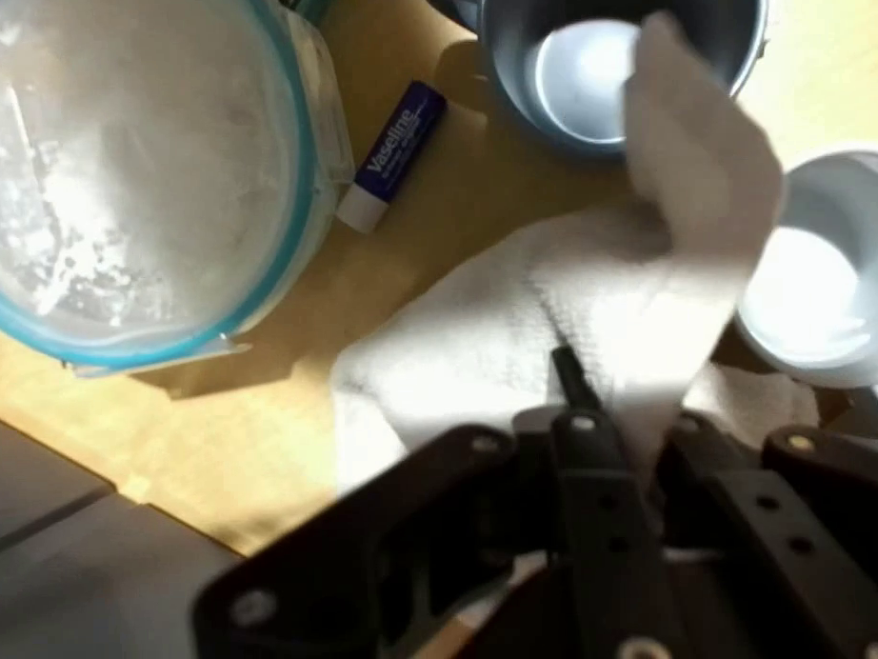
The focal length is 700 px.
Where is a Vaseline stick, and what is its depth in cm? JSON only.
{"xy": [394, 154], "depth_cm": 30.5}
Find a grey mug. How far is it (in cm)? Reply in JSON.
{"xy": [577, 78], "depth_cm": 29.8}
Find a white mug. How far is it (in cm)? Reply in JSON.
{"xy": [864, 258], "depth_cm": 27.9}
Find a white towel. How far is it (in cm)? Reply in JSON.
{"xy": [611, 288], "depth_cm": 14.9}
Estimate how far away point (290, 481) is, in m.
0.349
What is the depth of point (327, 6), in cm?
31.3
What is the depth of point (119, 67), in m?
0.260
